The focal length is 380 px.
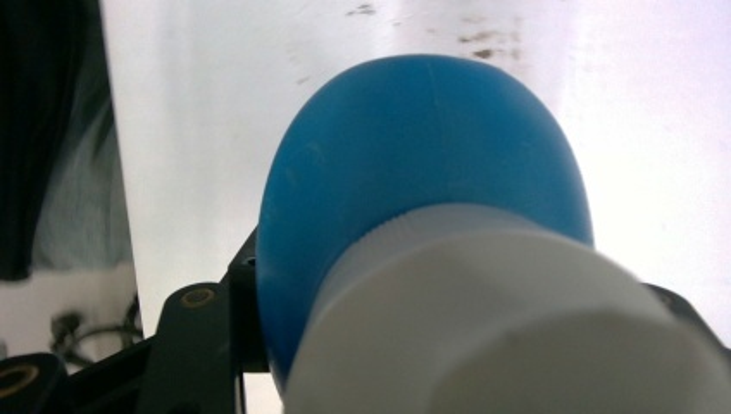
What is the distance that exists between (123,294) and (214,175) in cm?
99.3

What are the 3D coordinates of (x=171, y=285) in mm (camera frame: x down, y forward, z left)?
(57, 267, 138)

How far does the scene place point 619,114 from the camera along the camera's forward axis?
25.2 cm

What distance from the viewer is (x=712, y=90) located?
0.818 feet

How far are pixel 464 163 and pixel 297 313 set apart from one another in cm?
5.2

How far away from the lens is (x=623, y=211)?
265 millimetres

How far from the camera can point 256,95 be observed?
243 millimetres

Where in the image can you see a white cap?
(518,337)

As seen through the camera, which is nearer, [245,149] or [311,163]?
[311,163]

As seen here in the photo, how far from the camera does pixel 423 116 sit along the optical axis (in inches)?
3.52

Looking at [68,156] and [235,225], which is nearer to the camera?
[235,225]

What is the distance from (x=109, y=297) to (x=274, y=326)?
1.19 metres

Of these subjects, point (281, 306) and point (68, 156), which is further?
point (68, 156)

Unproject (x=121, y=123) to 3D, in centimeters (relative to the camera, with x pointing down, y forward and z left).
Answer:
(-5.5, 24.5, 16.0)

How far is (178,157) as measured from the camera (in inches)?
9.83

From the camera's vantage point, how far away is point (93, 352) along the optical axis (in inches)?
39.82

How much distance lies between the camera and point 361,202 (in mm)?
85

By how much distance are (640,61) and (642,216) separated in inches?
4.19
